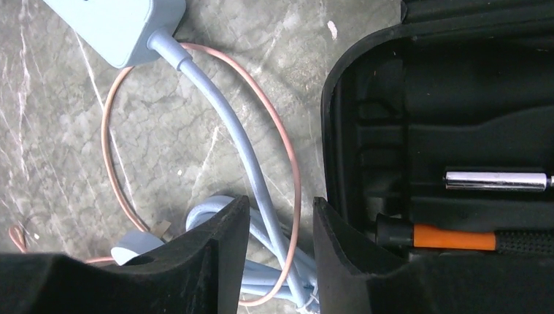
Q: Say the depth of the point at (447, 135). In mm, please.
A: 127mm
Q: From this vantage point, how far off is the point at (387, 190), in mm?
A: 152mm
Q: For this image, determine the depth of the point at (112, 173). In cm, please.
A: 23.0cm
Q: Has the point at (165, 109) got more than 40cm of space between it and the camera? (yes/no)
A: no
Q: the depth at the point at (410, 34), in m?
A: 0.103m
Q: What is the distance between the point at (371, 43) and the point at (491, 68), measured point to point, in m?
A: 0.048m
